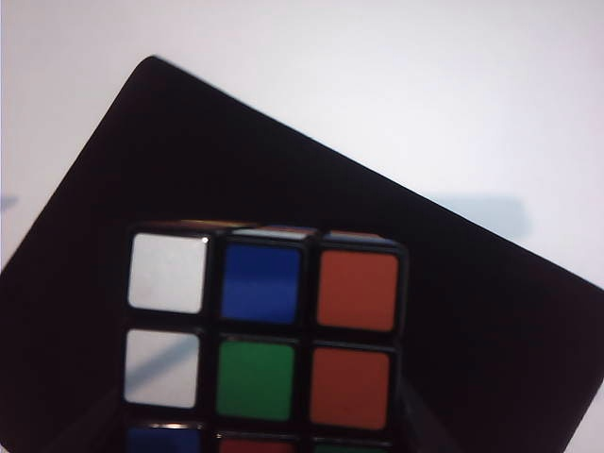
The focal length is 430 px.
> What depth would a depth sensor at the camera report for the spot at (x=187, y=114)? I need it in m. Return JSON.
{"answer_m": 0.315}
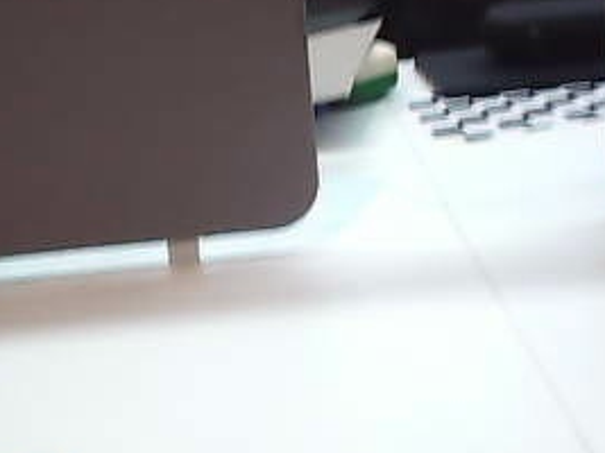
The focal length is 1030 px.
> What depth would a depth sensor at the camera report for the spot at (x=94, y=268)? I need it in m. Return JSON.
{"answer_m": 0.754}
